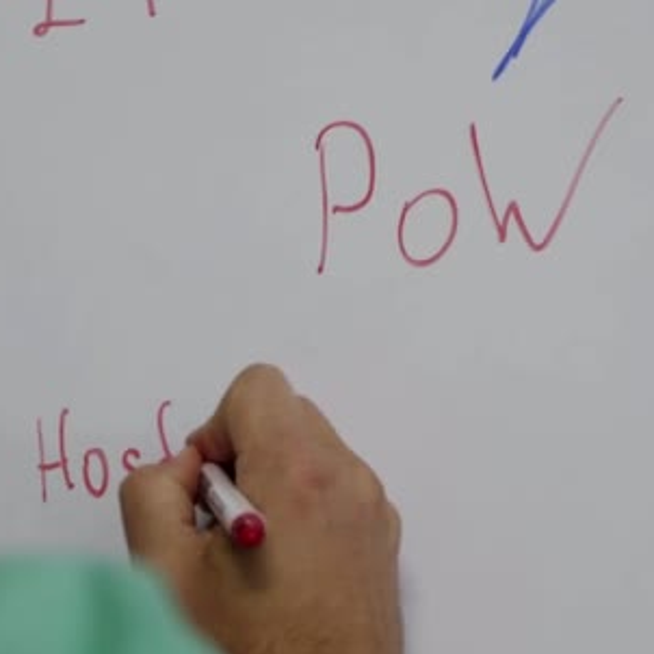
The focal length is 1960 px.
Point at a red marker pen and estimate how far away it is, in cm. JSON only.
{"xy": [230, 507], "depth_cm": 87.2}
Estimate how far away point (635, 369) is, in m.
0.898
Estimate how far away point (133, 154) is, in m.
0.945
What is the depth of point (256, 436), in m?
0.897
